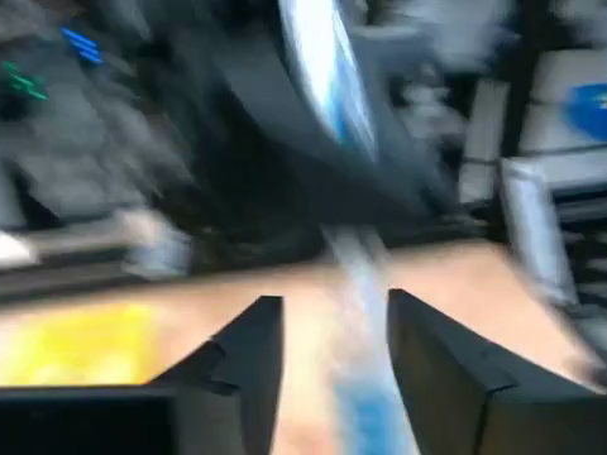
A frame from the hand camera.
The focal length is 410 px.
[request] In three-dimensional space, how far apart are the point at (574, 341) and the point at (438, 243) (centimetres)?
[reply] 18.1cm.
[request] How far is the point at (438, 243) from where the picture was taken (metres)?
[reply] 0.515m.
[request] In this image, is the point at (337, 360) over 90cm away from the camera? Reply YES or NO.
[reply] NO.
